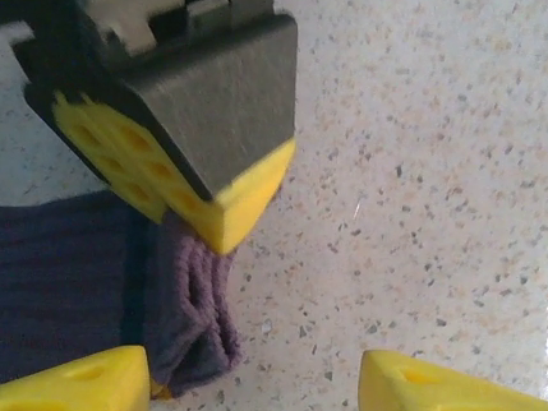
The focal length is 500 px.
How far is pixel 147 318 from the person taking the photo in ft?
0.58

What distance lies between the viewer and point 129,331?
0.586 ft

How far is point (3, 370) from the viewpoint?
185 mm

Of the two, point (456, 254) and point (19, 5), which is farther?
point (456, 254)

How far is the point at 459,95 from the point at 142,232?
6.03 inches

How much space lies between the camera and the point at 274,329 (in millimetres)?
189

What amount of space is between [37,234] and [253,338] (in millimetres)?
102

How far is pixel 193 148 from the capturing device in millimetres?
113

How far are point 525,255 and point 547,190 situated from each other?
0.101ft

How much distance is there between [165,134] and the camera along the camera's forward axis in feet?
0.35

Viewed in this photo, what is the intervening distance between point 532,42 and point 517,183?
0.08m

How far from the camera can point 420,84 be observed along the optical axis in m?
0.23

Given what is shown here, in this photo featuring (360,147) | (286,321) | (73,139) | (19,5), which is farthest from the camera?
(360,147)

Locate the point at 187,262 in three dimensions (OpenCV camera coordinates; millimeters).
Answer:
(-23, 15, 133)

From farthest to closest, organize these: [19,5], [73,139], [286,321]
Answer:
[286,321]
[73,139]
[19,5]

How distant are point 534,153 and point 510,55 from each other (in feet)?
0.18

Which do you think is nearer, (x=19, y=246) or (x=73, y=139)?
(x=73, y=139)

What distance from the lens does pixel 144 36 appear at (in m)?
0.11

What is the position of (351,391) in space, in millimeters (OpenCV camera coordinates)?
(27, 65, 178)

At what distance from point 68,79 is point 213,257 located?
2.48 inches

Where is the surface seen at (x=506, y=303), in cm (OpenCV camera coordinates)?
(8.5, 3.6, 18.7)

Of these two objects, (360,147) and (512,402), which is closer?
(512,402)

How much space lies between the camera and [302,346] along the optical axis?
0.609ft
